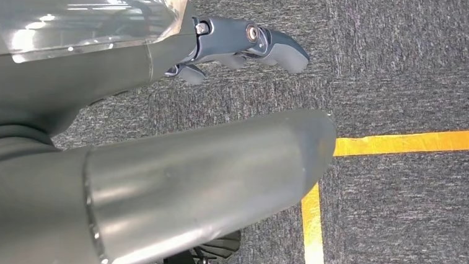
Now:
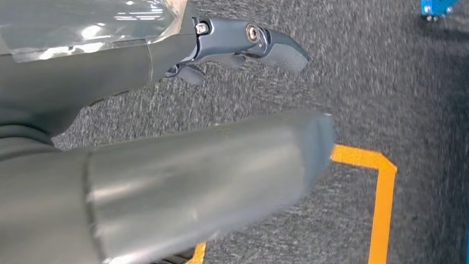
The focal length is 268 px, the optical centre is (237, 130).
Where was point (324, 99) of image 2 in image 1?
[400, 88]
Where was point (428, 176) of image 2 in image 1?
out of view
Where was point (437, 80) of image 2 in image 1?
out of view
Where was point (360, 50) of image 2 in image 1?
[440, 27]
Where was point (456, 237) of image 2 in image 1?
out of view
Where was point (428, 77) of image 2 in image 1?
out of view
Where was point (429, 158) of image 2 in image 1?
out of view
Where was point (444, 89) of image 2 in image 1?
out of view
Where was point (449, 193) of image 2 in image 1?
out of view
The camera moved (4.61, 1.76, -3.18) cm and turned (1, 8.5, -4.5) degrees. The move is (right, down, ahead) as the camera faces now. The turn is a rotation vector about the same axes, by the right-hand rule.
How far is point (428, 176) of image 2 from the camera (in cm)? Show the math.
In image 1: out of view, so can't triangulate
Estimated depth ≈ 55.7 cm
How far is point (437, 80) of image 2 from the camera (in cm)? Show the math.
In image 1: out of view, so can't triangulate
Estimated depth ≈ 56.2 cm
